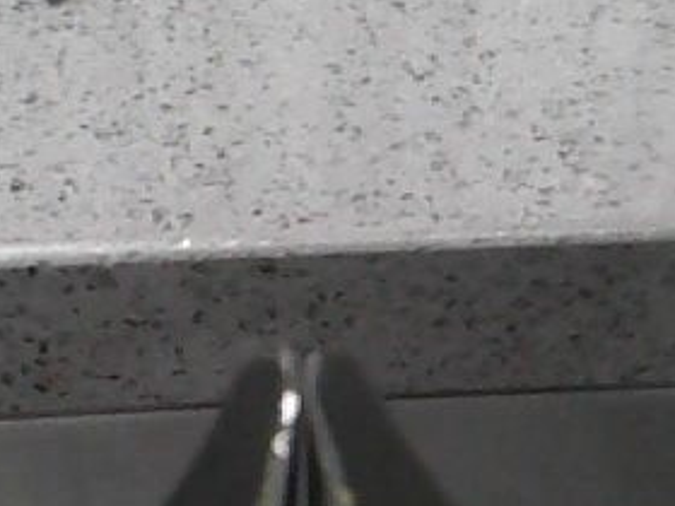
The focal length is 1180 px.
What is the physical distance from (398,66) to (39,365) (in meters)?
0.09

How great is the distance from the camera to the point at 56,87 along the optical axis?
9.05 inches

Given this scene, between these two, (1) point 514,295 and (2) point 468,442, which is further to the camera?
(2) point 468,442

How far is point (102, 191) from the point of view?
207 mm

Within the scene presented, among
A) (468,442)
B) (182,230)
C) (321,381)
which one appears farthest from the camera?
(468,442)

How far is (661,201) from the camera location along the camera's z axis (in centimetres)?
20.9

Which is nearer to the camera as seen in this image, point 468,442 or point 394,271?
point 394,271

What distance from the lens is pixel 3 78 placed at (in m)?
0.23

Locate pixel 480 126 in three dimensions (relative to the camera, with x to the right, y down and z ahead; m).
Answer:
(0.027, -0.024, 0.223)

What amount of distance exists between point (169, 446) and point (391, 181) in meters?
0.07

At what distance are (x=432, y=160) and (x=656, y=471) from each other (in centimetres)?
7.9

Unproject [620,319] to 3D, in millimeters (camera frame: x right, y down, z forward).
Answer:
(50, 11, 215)

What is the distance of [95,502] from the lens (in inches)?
9.36

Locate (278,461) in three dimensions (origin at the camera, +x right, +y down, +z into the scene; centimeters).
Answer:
(-0.5, 1.6, 9.4)

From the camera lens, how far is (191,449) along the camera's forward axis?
229mm

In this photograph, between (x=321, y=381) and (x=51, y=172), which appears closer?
(x=321, y=381)

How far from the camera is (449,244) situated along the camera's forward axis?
0.20m

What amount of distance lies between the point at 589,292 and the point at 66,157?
0.318 feet

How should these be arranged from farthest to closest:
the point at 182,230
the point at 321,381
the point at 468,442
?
the point at 468,442, the point at 182,230, the point at 321,381

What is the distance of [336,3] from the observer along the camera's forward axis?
0.25 meters

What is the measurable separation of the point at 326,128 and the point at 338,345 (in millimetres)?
41

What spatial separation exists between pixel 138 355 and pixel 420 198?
0.06 m

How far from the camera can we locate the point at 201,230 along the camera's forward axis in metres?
0.20
